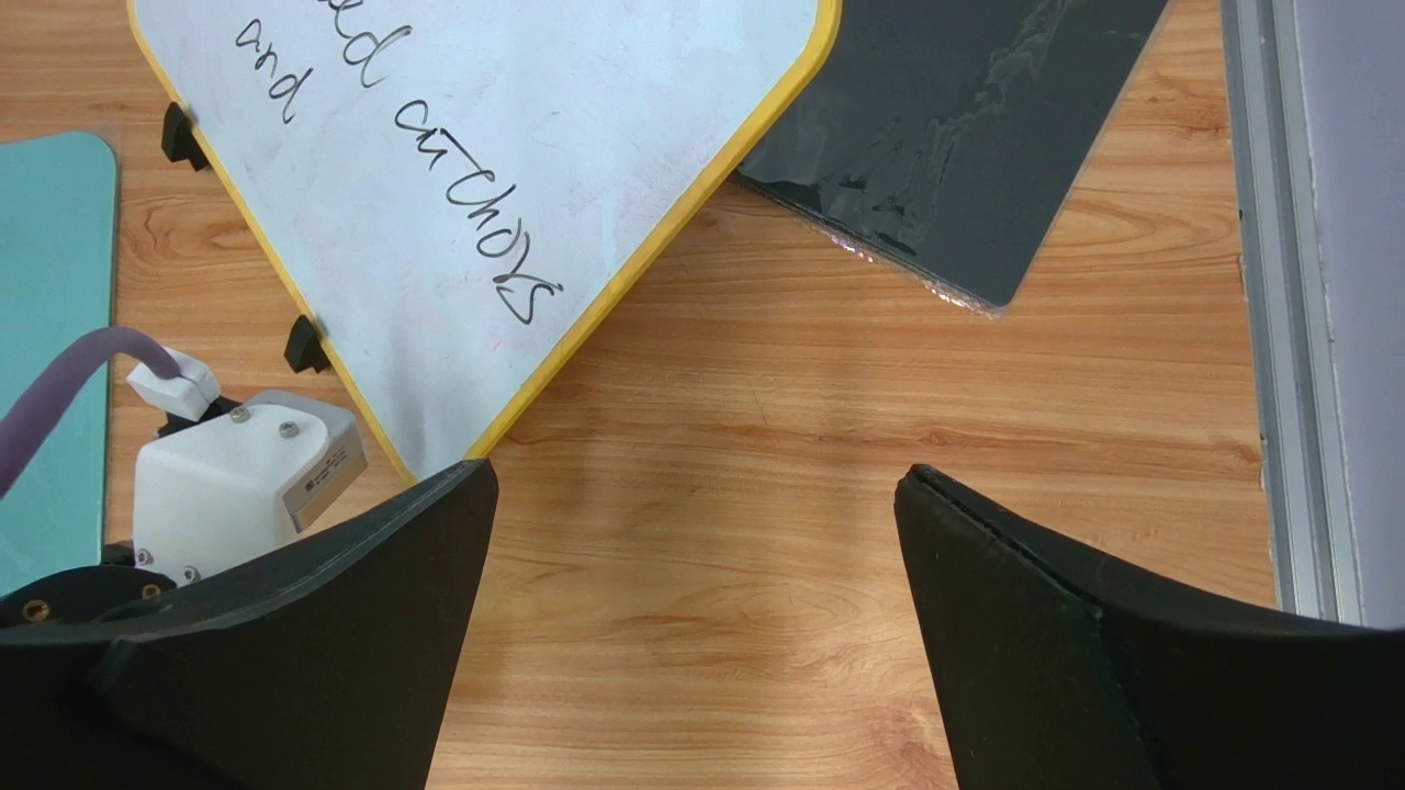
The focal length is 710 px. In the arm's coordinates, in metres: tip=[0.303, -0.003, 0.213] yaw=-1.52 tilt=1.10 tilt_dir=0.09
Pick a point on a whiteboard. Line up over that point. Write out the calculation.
Whiteboard: pixel (470, 151)
Where the gripper would land: (730, 518)
Error right in the picture ~ -0.096 m
Error up in the picture ~ 0.138 m
Picture right, in the arm's axes = (cos(yaw), sin(yaw)) = (cos(-1.52), sin(-1.52)) = (0.051, -0.999)
Picture up, in the arm's axes = (-sin(yaw), cos(yaw)) = (0.999, 0.051)
Move = error right * picture right + error up * picture up = -0.096 * (0.051, -0.999) + 0.138 * (0.999, 0.051) = (0.133, 0.103) m
New position = tip + move = (0.303, -0.003) + (0.133, 0.103) = (0.436, 0.100) m
Length of the move = sqrt(0.133**2 + 0.103**2) = 0.168 m
Lined up already (within 0.02 m)? 0.168 >= 0.02, so no
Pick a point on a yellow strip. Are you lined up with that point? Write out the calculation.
Yellow strip: pixel (802, 69)
Where the gripper would land: (730, 518)
Error right in the picture ~ 0.029 m
Error up in the picture ~ 0.118 m
Picture right, in the arm's axes = (cos(yaw), sin(yaw)) = (cos(-1.52), sin(-1.52)) = (0.051, -0.999)
Picture up, in the arm's axes = (-sin(yaw), cos(yaw)) = (0.999, 0.051)
Move = error right * picture right + error up * picture up = 0.029 * (0.051, -0.999) + 0.118 * (0.999, 0.051) = (0.119, -0.023) m
New position = tip + move = (0.303, -0.003) + (0.119, -0.023) = (0.422, -0.026) m
Length of the move = sqrt(0.119**2 + (-0.023)**2) = 0.121 m
Lined up (within 0.02 m)? 0.121 >= 0.02, so no
